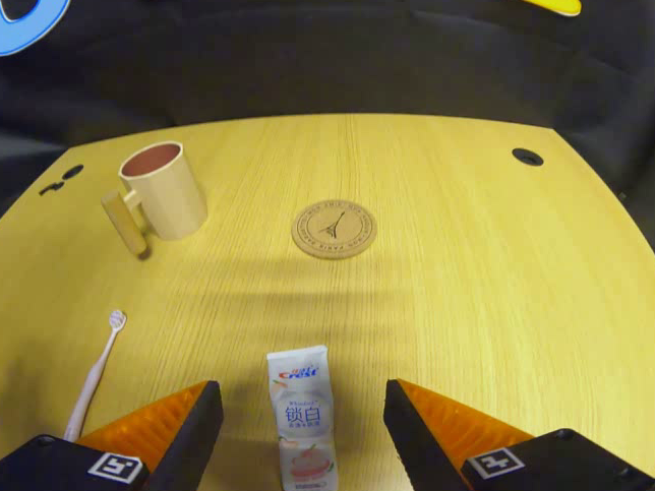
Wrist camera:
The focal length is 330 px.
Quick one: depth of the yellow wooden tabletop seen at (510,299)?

Somewhere near 263 mm.

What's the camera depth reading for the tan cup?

It's 333 mm away.

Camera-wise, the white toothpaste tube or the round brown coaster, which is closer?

The white toothpaste tube is closer.

